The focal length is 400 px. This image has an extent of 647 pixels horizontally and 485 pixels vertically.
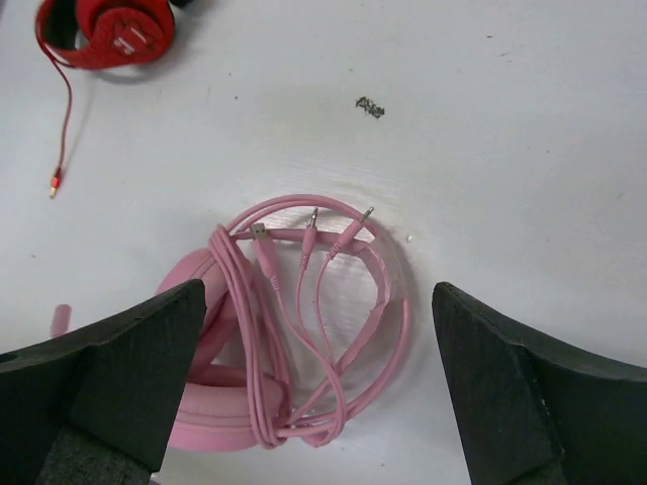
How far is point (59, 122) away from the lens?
1.551ft

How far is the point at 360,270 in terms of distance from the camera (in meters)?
0.336

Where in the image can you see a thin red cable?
[67, 119]

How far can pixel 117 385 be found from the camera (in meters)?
0.091

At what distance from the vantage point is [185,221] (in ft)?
1.305

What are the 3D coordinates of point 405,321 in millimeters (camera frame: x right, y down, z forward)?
(58, 65, 312)

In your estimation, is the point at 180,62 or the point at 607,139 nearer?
the point at 607,139

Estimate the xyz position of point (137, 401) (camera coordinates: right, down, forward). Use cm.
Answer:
(-4.9, 4.1, 10.0)

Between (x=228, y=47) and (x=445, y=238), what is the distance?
29.4 centimetres

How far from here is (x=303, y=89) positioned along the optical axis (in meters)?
0.375

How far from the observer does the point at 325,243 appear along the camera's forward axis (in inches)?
12.76

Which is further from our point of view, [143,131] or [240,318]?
[143,131]

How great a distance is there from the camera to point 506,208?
0.305m

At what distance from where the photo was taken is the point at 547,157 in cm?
30.1

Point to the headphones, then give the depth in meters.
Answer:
(212, 394), 0.267 meters

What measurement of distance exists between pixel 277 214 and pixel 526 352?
11.92 inches

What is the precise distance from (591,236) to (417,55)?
20.5 cm

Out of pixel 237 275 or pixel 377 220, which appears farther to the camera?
pixel 377 220

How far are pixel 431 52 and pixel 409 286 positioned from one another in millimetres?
202
